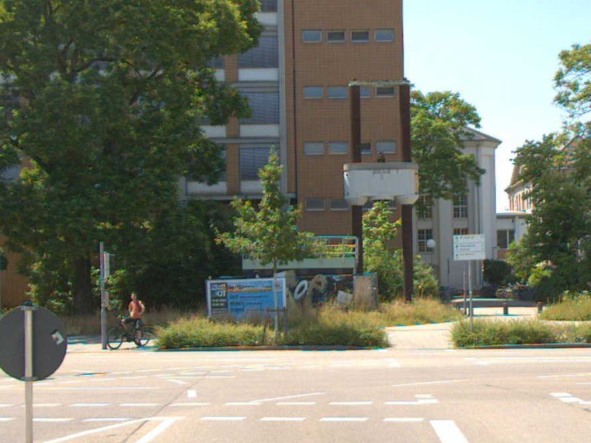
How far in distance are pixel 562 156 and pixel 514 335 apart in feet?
109

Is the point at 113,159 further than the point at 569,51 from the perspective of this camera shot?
No

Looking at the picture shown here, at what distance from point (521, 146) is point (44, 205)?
36.9m

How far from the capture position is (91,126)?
4625 centimetres

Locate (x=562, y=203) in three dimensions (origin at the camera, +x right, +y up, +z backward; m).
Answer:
(17.14, 1.15, -68.58)

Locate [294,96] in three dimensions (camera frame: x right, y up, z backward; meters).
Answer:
(-0.04, 8.04, -74.01)

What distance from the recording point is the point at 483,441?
9.83 m

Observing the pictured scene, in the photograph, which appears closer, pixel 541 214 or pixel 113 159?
pixel 113 159

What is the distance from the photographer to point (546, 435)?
10.1 meters

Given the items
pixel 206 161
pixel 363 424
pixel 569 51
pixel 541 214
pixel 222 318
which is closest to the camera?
pixel 363 424

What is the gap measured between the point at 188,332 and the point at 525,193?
40.5 metres

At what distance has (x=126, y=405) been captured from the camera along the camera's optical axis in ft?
46.4

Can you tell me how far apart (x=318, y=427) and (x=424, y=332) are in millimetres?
27783

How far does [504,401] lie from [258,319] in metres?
30.2

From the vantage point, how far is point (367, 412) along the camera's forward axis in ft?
41.0

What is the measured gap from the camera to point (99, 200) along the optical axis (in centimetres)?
4591

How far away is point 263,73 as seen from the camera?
7430 cm

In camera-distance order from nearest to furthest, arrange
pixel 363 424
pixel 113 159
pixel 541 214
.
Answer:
pixel 363 424
pixel 113 159
pixel 541 214

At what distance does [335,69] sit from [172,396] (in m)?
59.6

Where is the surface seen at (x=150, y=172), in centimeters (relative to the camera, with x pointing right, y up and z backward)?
(-623, 200, -4763)

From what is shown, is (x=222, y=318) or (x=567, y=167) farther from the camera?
(x=567, y=167)

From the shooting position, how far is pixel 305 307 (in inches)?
1755

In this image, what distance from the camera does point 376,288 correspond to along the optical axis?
4793 centimetres
